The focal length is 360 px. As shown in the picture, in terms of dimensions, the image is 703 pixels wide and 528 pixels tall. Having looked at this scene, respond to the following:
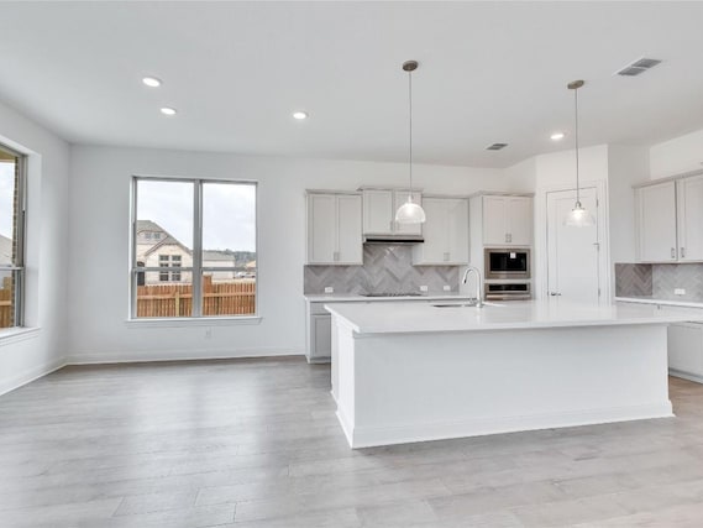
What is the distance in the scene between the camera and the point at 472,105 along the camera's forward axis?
360 centimetres

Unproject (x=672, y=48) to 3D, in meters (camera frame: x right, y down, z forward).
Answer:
(2.28, -1.53, 2.71)

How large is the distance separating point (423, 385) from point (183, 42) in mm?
2918

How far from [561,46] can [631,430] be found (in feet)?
9.25

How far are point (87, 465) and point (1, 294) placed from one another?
2.65 metres

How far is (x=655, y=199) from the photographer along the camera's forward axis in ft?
14.9

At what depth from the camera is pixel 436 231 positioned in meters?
5.34

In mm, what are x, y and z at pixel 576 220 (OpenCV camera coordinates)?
(1978, -382, 3319)

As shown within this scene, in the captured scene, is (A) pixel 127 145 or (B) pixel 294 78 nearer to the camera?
(B) pixel 294 78

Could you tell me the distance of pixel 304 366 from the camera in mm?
4469

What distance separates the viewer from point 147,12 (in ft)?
7.12

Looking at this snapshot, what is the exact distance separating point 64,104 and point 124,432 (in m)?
3.07

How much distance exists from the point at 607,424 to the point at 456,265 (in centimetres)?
297

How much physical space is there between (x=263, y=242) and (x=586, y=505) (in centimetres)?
424

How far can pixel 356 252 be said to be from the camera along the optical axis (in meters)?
5.03

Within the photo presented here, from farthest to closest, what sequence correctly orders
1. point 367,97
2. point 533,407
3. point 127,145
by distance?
point 127,145
point 367,97
point 533,407

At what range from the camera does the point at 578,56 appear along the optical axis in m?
2.77

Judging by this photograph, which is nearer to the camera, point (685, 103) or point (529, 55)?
point (529, 55)

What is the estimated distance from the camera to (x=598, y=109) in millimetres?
3736

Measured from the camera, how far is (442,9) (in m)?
2.21

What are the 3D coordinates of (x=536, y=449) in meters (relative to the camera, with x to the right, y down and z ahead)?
(1.22, 1.23, 2.48)

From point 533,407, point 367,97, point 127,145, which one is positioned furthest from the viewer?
point 127,145

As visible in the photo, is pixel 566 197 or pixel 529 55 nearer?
pixel 529 55
